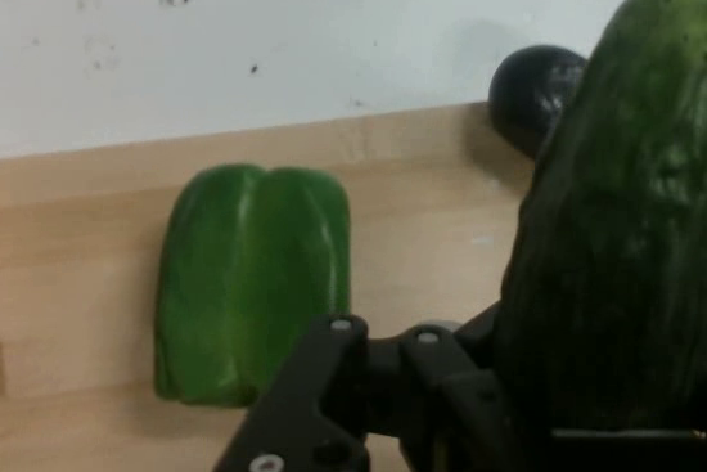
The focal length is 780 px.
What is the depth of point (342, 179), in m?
0.32
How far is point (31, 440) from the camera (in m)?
0.29
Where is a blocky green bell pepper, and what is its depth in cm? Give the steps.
Pixel: (251, 300)
Endpoints: (245, 406), (261, 167)
Size in the image = √((261 − 245)² + (406 − 167)²) = 240 px
Real size ≈ 7.6 cm
Depth = focal length × real size / size in the image = 780 × 7.6 / 240 = 24.7 cm
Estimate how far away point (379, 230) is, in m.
0.31
